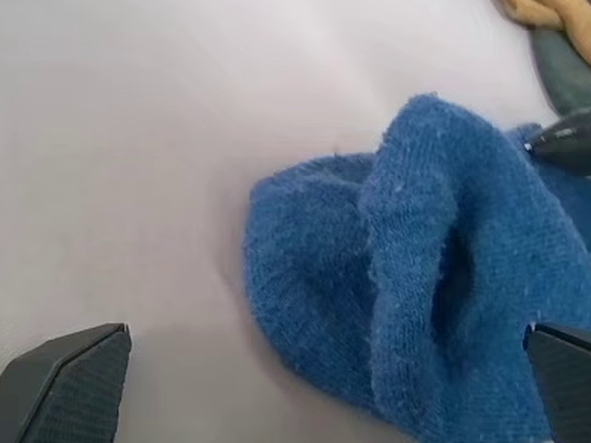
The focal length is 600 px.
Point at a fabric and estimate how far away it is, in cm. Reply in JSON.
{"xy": [403, 266], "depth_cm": 11.0}
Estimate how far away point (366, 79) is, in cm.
20.9
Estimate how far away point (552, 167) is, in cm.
21.1
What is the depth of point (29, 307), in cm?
10.9
